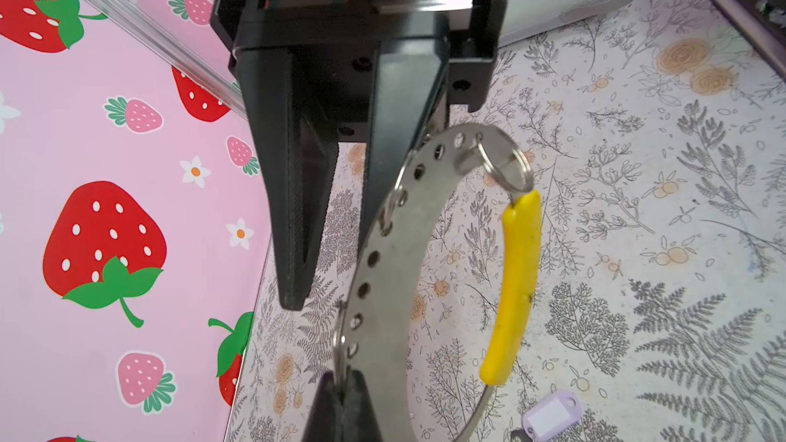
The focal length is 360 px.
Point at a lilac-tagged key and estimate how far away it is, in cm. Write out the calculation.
Pixel: (555, 413)
Opposite edges: (527, 433), (578, 399)
Size in the image = √((578 − 527)² + (433 − 399)²) = 61 px
True size ≈ 4.8 cm
Distance from the camera = focal length × true size ÷ size in the image = 360 × 4.8 ÷ 61 = 28.3 cm
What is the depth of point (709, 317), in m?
0.255
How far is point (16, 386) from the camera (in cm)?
44.4
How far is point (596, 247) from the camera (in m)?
0.326
